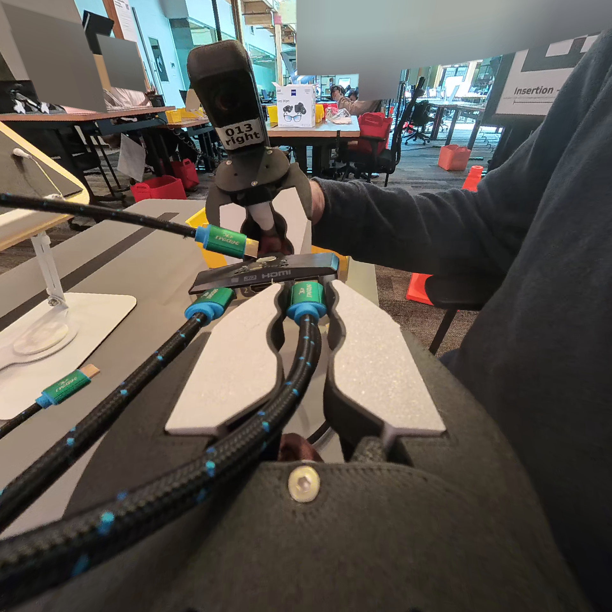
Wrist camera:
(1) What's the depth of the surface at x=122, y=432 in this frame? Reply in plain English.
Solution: The depth is 6.2 centimetres.
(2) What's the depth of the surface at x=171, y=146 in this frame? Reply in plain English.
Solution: The depth is 315.2 centimetres.
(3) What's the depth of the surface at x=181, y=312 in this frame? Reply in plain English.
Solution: The depth is 42.9 centimetres.
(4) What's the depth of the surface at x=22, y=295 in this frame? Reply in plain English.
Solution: The depth is 47.3 centimetres.
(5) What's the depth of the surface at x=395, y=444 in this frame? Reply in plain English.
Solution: The depth is 6.1 centimetres.
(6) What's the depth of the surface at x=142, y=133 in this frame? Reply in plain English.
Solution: The depth is 266.3 centimetres.
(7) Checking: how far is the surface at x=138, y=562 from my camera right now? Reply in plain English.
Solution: I'd say 4.0 centimetres.
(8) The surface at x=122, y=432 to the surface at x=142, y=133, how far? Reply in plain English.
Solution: They're about 357.5 centimetres apart.
